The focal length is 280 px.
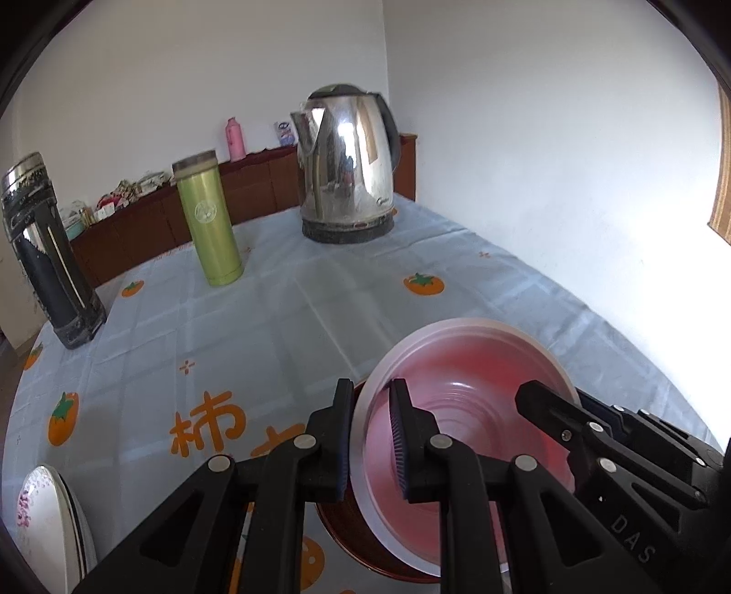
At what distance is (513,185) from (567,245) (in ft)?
1.570

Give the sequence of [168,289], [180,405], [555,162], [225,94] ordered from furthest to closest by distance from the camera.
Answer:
[225,94] > [555,162] > [168,289] > [180,405]

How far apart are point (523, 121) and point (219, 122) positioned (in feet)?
6.969

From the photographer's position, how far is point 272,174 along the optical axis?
1.754 meters

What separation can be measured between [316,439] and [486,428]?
0.115 metres

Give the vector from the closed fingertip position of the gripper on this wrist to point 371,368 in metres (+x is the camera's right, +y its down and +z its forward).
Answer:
(0.003, 0.012, 0.111)

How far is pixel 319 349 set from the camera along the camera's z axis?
10.28 inches

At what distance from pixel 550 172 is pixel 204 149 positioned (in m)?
2.389

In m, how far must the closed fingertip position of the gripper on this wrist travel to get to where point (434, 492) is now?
0.070

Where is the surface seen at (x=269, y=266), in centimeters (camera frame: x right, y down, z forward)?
(-14.3, -7.1, 38.5)

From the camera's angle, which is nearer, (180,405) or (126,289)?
(180,405)

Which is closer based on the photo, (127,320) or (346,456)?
(346,456)

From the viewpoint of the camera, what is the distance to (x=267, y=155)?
5.582ft

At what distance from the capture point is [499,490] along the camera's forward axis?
0.061m

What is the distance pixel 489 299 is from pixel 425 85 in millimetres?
2178

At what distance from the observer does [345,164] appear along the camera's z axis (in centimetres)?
36.7

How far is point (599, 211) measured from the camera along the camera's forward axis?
94.6 cm

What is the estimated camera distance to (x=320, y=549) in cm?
13.0

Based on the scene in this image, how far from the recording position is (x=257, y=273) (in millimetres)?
373

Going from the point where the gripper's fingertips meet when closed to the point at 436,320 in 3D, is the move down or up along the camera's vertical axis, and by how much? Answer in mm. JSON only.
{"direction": "up", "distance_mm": 29}

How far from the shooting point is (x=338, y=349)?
261 millimetres

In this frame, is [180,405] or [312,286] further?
[312,286]

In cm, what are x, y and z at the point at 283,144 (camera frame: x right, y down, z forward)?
(-70.0, -140.2, 192.4)

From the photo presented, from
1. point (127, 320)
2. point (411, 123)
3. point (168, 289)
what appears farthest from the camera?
point (411, 123)

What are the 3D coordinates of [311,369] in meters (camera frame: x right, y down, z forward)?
(-0.050, 0.049, 0.243)

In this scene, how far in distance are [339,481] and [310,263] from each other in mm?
344

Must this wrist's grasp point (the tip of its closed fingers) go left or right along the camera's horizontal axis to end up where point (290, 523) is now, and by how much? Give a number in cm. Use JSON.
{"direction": "left", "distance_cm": 1.6}
